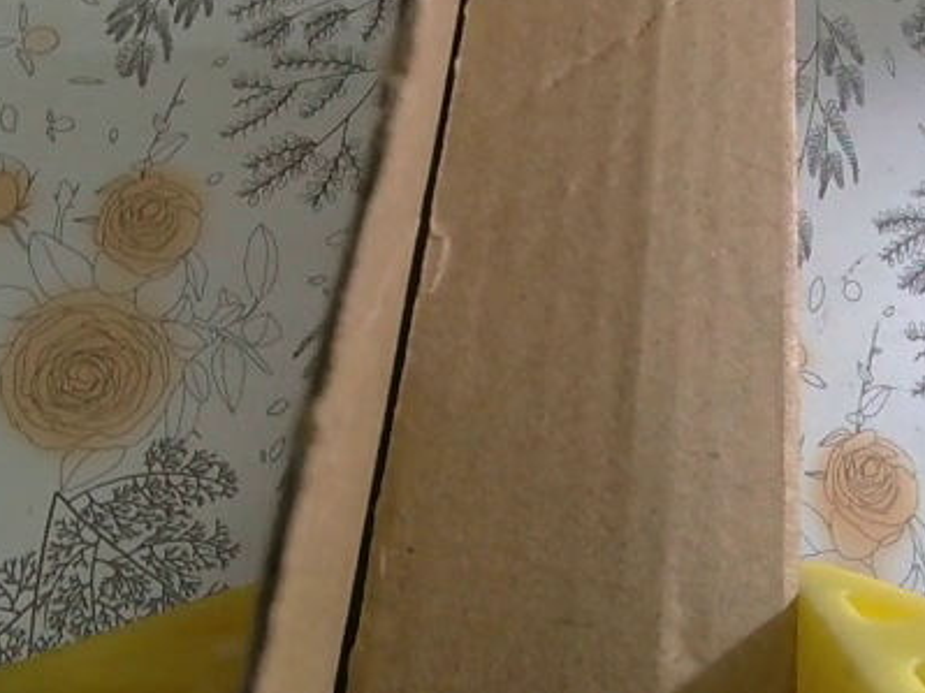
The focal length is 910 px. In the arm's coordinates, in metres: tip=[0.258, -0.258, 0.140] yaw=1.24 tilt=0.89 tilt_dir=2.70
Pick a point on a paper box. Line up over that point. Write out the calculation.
Paper box: pixel (596, 307)
Going straight down, the gripper lands at: (551, 614)
Error right in the image ≈ 0.003 m
Error up in the image ≈ 0.028 m
Image right, in the arm's axes = (cos(yaw), sin(yaw)) = (cos(1.24), sin(1.24)) = (0.325, 0.946)
Image up, in the arm's axes = (-sin(yaw), cos(yaw)) = (-0.946, 0.325)
Move = error right × image right + error up × image up = 0.003 × (0.325, 0.946) + 0.028 × (-0.946, 0.325) = (-0.026, 0.012) m
Goal = tip + move = (0.258, -0.258) + (-0.026, 0.012) = (0.232, -0.246) m
Length of the move = √((-0.026)² + 0.012²) = 0.029 m
Lined up already (within 0.02 m)? 0.029 ≥ 0.02, so no
